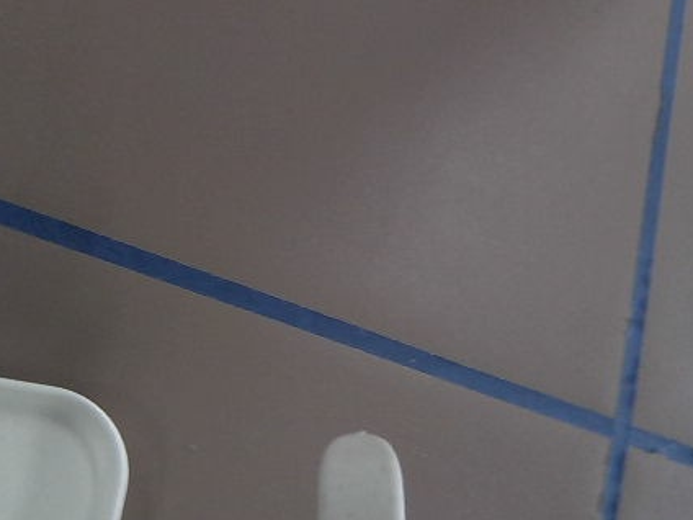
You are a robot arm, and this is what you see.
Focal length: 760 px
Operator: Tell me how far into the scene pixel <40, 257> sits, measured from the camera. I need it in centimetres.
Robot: 29.8 cm
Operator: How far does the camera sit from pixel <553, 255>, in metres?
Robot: 0.384 m
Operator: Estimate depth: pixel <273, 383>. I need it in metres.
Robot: 0.318 m
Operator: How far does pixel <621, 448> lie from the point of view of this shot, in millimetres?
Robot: 369 mm
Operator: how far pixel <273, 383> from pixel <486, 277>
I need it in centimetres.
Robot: 11.8 cm
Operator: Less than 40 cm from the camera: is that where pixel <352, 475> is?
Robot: yes
